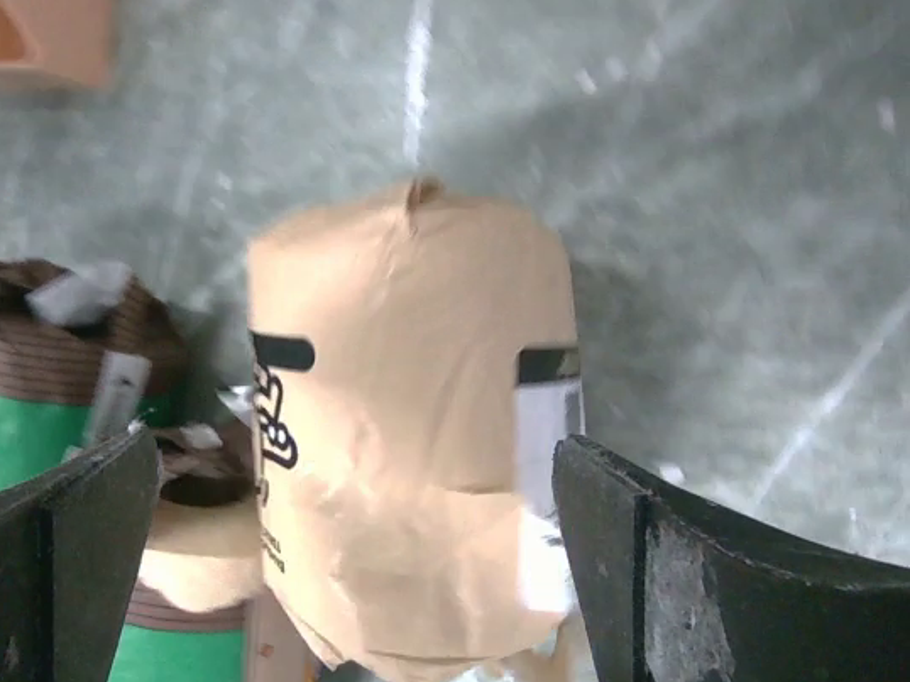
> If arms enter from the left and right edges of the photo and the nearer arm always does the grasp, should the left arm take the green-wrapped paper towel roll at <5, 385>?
yes
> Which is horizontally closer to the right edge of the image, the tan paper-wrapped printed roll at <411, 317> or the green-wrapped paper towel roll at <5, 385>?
the tan paper-wrapped printed roll
